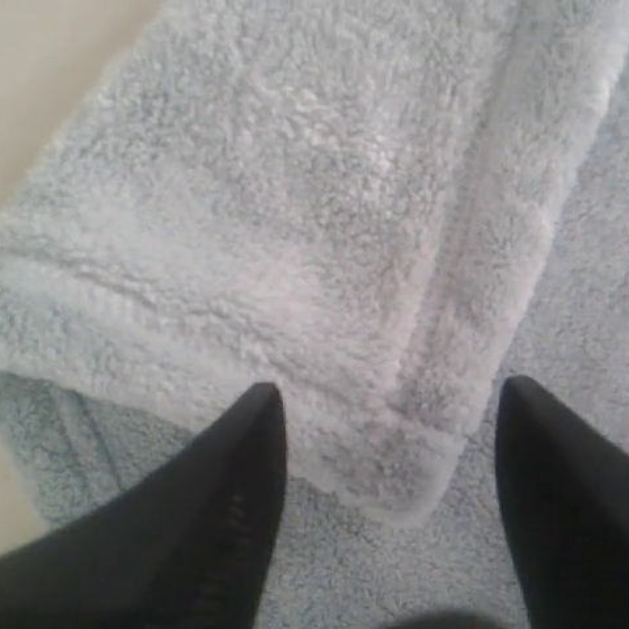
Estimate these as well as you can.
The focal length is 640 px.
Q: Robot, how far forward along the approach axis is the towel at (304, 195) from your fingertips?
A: approximately 4.1 cm
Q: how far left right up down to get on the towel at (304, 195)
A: left by 2.1 cm and up by 4.0 cm
